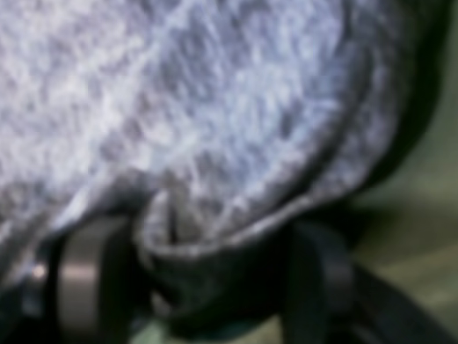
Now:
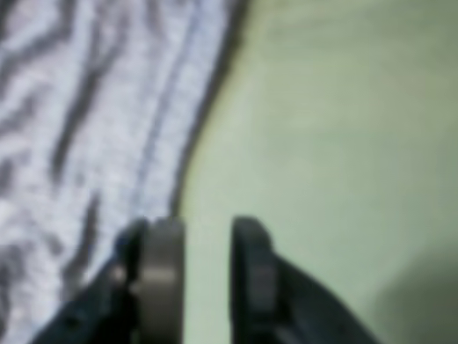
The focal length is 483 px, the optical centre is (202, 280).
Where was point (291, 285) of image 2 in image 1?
on the gripper
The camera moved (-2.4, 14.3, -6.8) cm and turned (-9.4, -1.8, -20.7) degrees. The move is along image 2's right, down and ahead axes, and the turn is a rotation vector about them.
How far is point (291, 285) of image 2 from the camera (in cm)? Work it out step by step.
In image 1: it moves with the camera, so can't triangulate
Depth ≈ 9.0 cm
